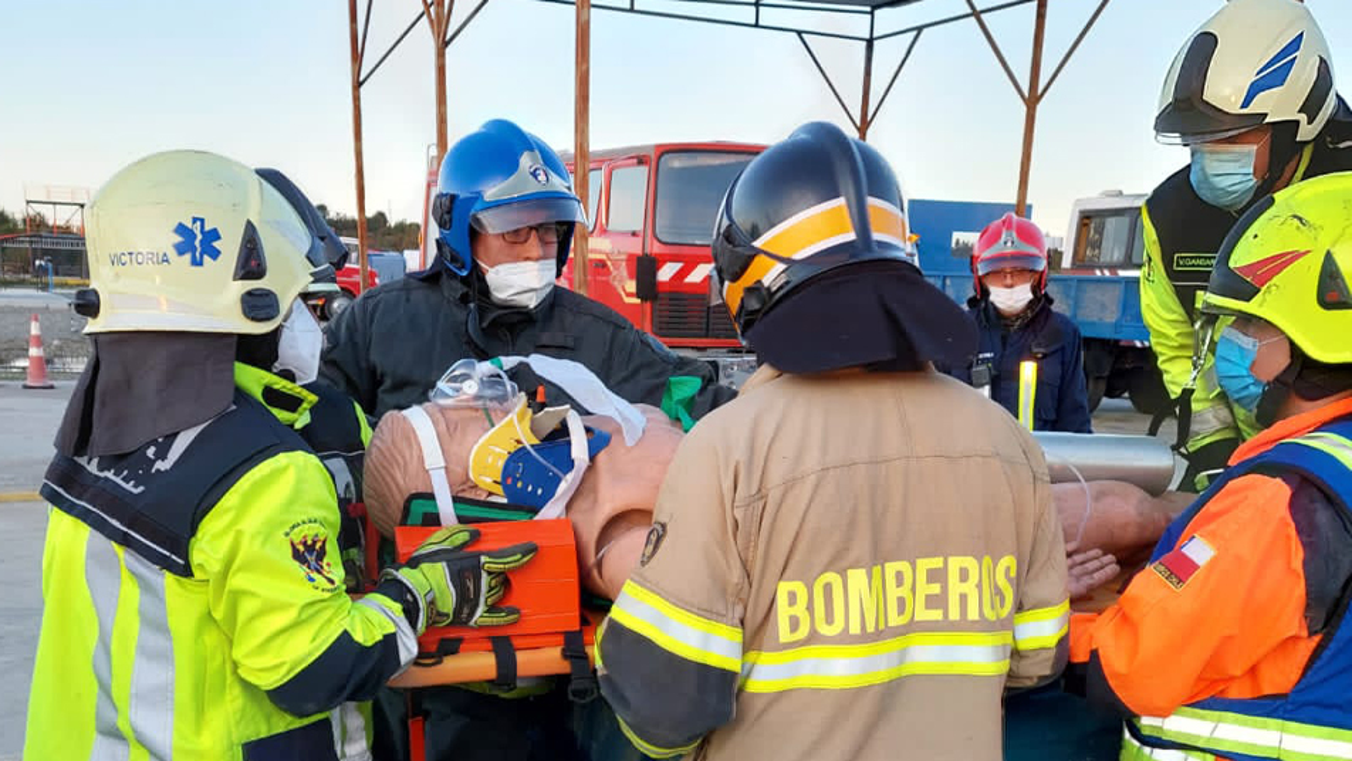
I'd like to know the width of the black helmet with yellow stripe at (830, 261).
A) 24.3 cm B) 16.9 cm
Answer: A
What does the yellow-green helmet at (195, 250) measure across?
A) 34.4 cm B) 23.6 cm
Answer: B
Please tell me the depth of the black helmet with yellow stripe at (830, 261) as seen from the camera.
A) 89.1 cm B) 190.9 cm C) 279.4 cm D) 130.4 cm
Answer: D
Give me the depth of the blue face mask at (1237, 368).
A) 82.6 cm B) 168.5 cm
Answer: B
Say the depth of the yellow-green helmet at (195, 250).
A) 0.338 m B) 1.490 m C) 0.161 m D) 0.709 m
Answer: B
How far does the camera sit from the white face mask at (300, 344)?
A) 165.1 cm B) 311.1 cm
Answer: A
